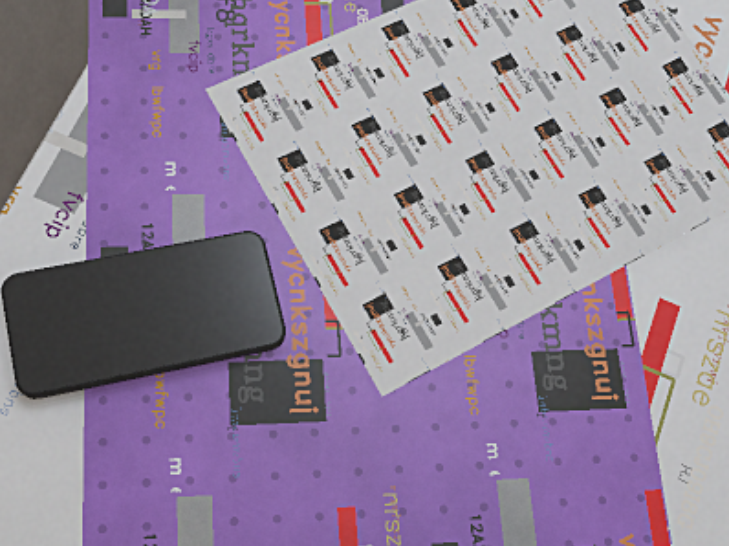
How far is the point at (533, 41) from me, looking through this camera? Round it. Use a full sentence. The point at (533, 41) appears at a camera distance of 54 cm.
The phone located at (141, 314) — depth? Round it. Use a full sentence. From where the picture was taken, the phone located at (141, 314) is about 44 cm away.
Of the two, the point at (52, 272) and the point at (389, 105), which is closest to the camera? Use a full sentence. Weighing the point at (52, 272) against the point at (389, 105) for camera distance, the nearer is the point at (52, 272).
